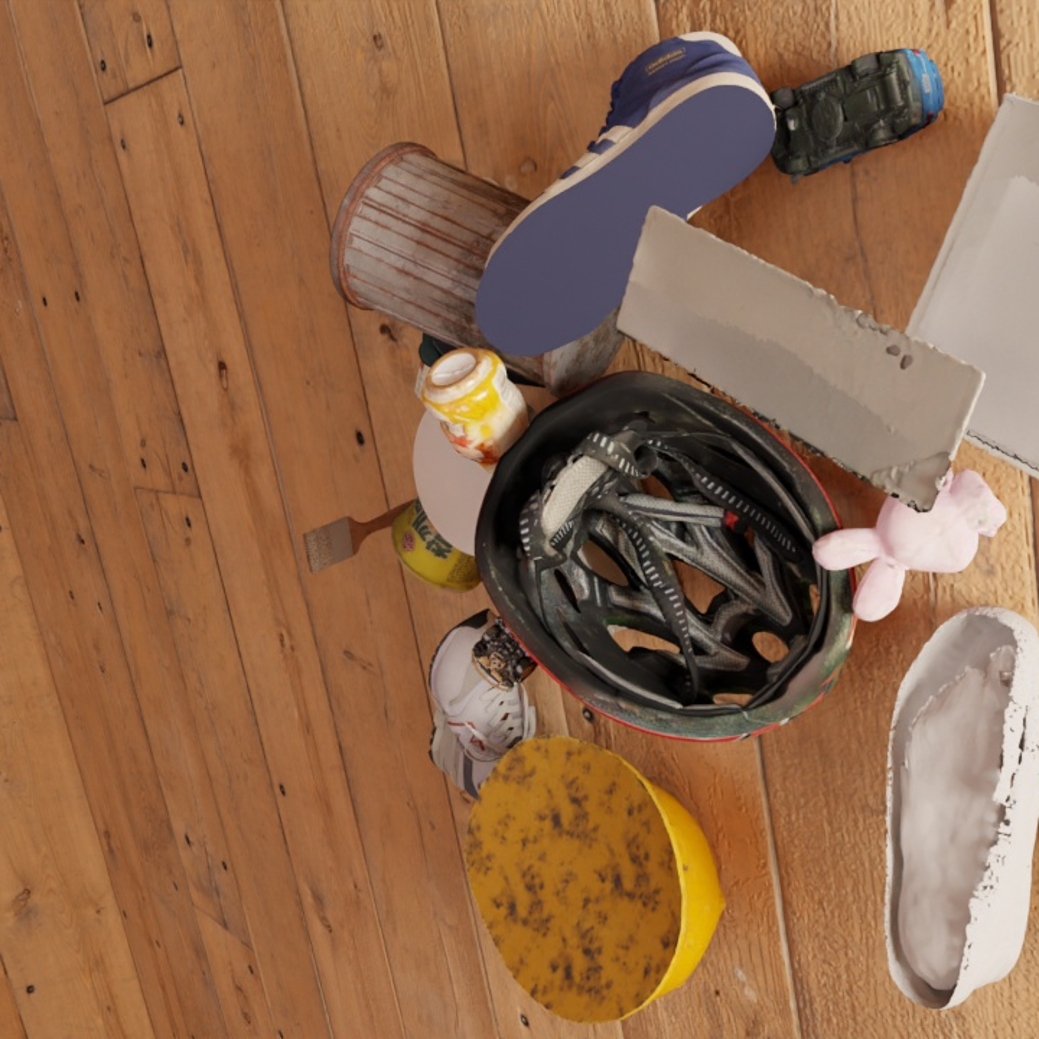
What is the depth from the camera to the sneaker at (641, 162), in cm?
84.7
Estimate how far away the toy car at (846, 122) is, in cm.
76.3
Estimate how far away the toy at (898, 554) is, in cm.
80.0
